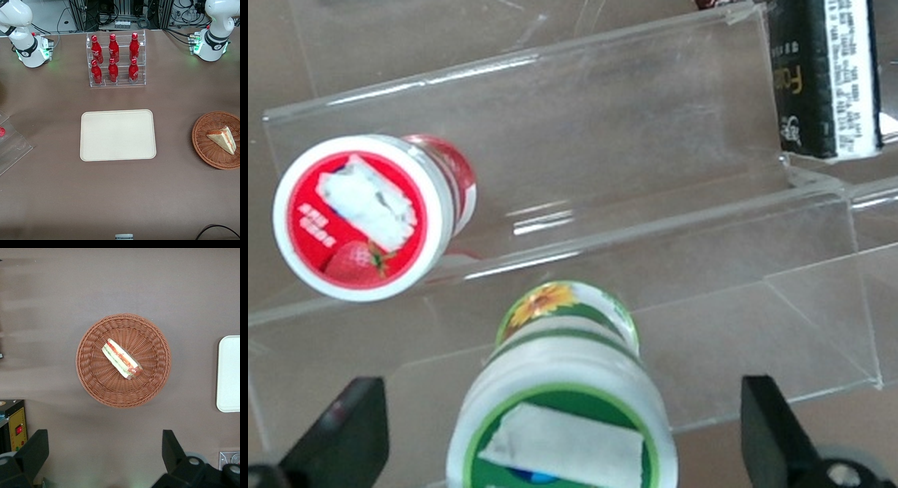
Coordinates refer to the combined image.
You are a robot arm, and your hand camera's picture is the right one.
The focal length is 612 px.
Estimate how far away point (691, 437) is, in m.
0.383
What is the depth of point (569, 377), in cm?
14.1
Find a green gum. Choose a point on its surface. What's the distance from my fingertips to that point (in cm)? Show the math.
Where the fingertips would meet: at (566, 383), depth ≈ 15.5 cm
Green gum: at (563, 458), depth ≈ 13.9 cm
Ahead = object depth − fingertip depth = 13.9 − 15.5 = -1.6 cm
Right of the fingertips ≈ 0.0 cm
Down from the fingertips ≈ 1.2 cm
Distance = √(ahead² + right² + down²) = √((-1.6)² + 0.0² + 1.2²) = 2.0 cm
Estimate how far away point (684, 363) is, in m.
0.228
